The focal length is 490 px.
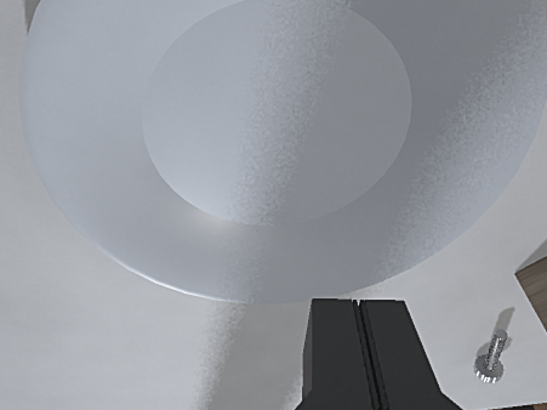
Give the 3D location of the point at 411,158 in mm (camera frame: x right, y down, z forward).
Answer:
(49, -17, 180)

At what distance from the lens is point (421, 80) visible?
160mm

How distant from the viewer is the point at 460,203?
18.4 centimetres

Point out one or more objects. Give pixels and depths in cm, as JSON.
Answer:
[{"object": "bolt", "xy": [490, 362], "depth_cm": 27.3}, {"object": "plate", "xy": [283, 95], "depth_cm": 16.1}]

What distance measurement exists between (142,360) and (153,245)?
0.368ft

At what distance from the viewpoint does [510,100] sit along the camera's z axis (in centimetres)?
15.6

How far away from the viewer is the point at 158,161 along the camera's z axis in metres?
0.175

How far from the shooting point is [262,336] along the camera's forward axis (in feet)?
0.860

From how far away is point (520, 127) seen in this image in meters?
0.162

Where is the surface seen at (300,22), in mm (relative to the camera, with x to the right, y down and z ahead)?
(8, -54, 145)

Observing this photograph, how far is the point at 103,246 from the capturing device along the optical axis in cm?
18.4

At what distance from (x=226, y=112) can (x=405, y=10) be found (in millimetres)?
62

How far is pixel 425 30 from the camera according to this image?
14.6 cm
